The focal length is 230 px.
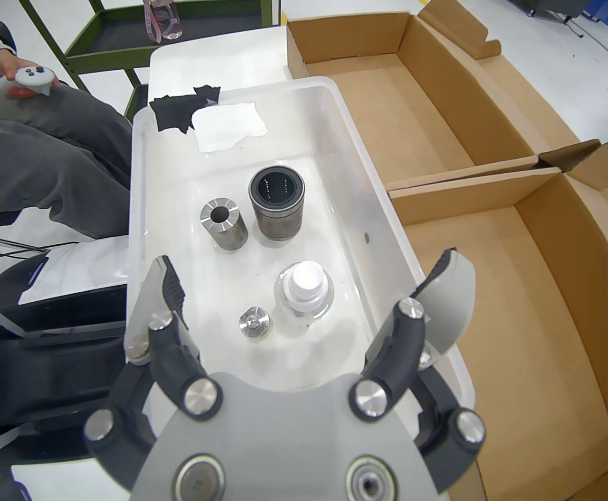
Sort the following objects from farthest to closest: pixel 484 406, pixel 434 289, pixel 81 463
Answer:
pixel 81 463, pixel 484 406, pixel 434 289

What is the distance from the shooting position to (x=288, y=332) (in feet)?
0.75

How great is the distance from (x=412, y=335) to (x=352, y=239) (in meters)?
0.17

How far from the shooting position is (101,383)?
469 mm

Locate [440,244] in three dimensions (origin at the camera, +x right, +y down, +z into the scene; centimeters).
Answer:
(16.9, 0.3, 26.0)

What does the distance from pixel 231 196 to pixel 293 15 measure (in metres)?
2.24

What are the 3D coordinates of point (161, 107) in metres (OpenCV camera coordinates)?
(-0.126, -0.126, 0.208)

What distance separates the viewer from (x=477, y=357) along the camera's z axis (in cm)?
21.5

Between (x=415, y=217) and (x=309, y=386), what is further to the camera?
(x=415, y=217)

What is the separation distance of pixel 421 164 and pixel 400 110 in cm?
10.6

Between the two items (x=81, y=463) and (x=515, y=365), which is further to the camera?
(x=81, y=463)

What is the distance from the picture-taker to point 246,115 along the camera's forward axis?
23.5 centimetres

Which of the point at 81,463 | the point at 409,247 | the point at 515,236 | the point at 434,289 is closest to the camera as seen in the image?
the point at 434,289

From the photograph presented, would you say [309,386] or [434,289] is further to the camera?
[309,386]

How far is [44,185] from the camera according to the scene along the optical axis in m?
0.41

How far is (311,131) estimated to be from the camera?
10.72 inches

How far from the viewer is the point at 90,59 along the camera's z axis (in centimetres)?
65.4

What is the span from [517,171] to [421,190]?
0.13m

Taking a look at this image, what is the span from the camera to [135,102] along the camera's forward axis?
1.01m

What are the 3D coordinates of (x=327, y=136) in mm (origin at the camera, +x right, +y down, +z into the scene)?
(35, -119, 255)

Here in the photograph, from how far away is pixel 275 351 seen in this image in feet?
0.72

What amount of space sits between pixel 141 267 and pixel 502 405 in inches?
13.43

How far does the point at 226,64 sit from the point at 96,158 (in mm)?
408
